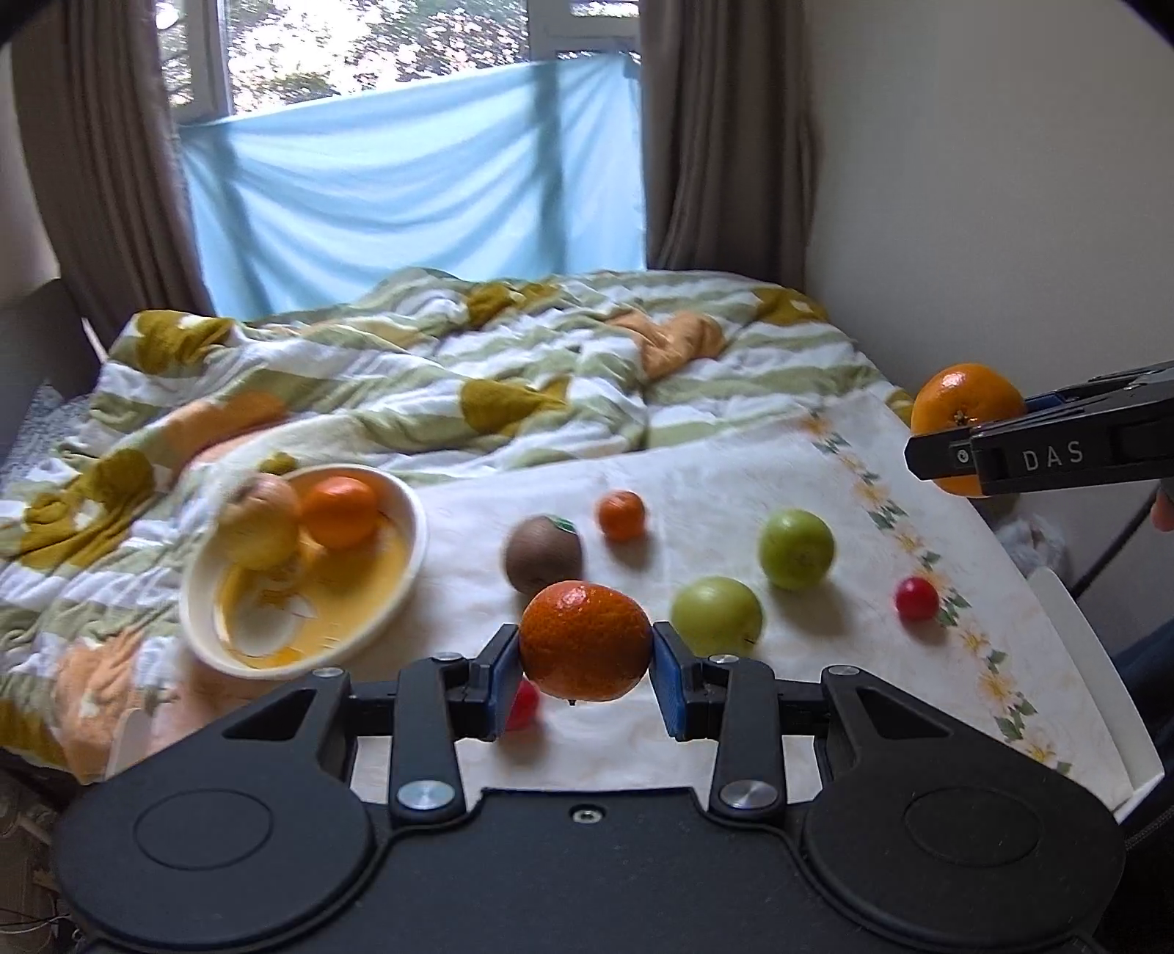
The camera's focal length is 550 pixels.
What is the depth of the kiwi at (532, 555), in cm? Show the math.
Actual span ≈ 4.9 cm
Endpoints: (503, 566), (579, 539)
Span in the image = √((579 − 503)² + (566 − 539)²) = 81 px
Depth = focal length × actual span ÷ span in the image = 550 × 4.9 ÷ 81 = 33.3 cm
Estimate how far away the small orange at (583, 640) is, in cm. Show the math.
Actual span ≈ 3.2 cm
Endpoints: (519, 636), (651, 645)
Span in the image = √((651 − 519)² + (645 − 636)²) = 132 px
Depth = focal length × actual span ÷ span in the image = 550 × 3.2 ÷ 132 = 13.3 cm
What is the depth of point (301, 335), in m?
0.876
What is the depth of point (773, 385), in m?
0.871
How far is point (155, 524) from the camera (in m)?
0.694
